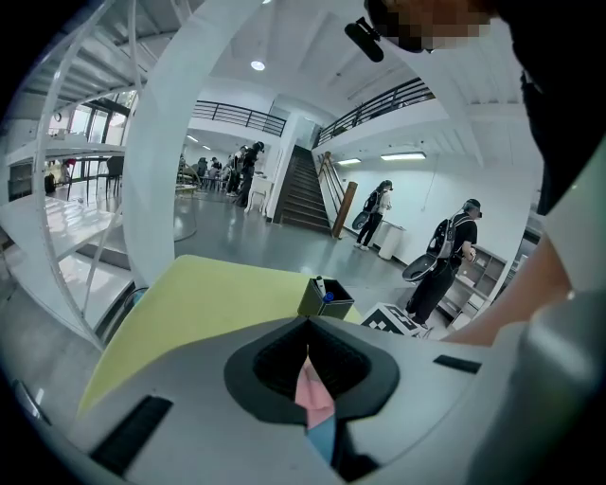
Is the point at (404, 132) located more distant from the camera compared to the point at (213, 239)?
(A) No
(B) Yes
B
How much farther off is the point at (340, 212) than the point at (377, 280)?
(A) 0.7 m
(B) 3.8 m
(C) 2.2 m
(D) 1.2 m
D
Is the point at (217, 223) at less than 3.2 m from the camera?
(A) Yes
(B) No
A
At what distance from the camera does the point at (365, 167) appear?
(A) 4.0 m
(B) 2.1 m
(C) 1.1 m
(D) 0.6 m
A
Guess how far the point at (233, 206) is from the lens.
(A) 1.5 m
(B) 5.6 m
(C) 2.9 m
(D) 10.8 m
C
